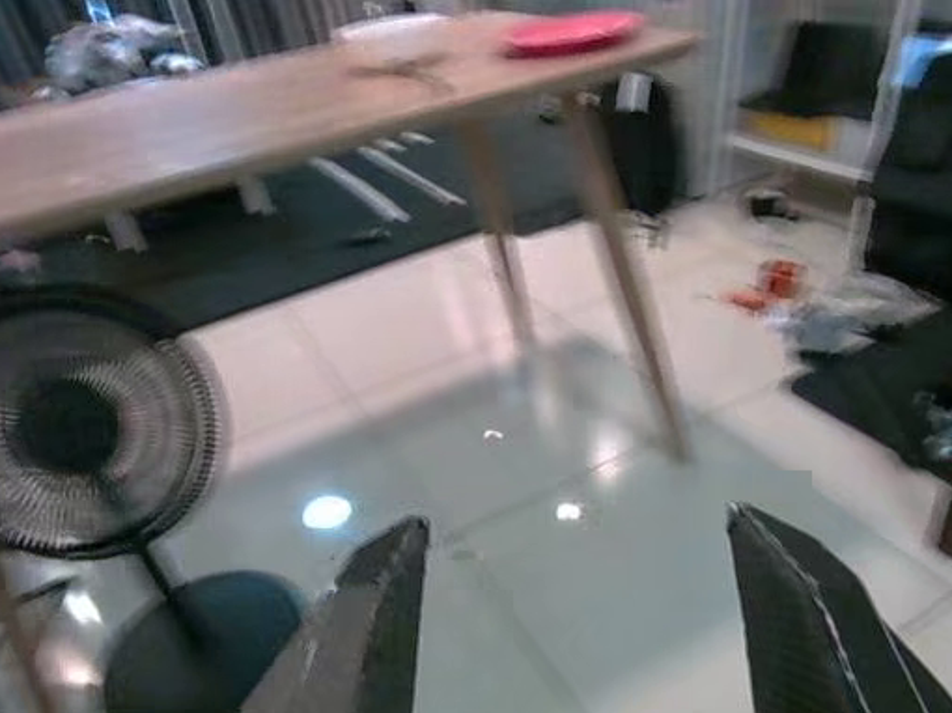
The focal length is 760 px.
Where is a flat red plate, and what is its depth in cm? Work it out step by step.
Position in the image: (570, 30)
Opposite edges: (505, 44), (640, 25)
Size in pixels = √((640 - 505)² + (44 - 25)²) = 136 px
True size ≈ 16.7 cm
Distance = focal length · true size / size in pixels = 760 · 16.7 / 136 = 93.3 cm
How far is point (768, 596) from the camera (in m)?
0.093
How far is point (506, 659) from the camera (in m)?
1.005
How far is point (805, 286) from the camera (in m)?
1.745
